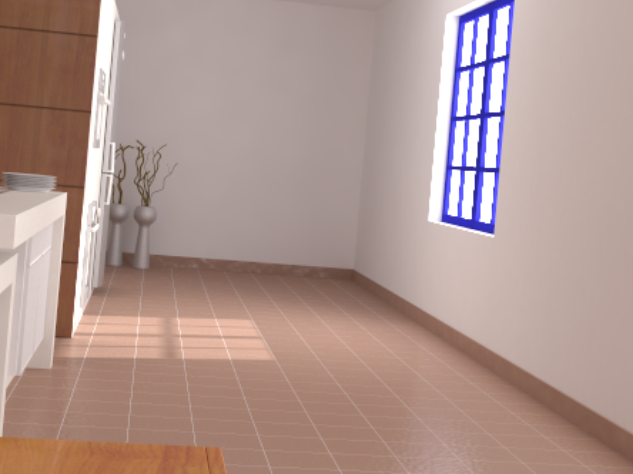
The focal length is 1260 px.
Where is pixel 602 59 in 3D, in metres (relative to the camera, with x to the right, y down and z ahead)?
(1.26, -0.78, 5.48)

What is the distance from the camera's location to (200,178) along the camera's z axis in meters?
11.5

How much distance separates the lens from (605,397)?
16.9 feet

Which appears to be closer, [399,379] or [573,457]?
[573,457]

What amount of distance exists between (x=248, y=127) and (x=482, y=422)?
6.53m

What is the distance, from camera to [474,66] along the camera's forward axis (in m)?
8.15

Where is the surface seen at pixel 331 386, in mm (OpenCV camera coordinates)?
(72, 695, 5936)

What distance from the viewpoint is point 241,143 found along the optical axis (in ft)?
37.8

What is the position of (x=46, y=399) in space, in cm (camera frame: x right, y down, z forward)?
(-107, 64, 511)

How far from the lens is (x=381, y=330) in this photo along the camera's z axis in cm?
815

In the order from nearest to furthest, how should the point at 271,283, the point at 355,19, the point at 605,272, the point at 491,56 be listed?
the point at 605,272 < the point at 491,56 < the point at 271,283 < the point at 355,19

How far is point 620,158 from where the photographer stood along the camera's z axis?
517 centimetres

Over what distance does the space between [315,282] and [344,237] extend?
730 mm

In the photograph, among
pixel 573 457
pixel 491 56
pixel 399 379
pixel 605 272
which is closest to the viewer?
pixel 573 457

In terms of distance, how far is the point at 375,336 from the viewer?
25.7 ft

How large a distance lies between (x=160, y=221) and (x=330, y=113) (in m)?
1.83

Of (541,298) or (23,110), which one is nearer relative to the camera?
(541,298)

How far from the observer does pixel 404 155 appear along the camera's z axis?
975 cm

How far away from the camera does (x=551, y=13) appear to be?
6265 millimetres

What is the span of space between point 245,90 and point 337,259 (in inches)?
69.6

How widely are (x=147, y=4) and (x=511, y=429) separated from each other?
7109 mm

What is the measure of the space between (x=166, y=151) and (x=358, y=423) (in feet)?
21.9

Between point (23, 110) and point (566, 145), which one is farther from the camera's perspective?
point (23, 110)
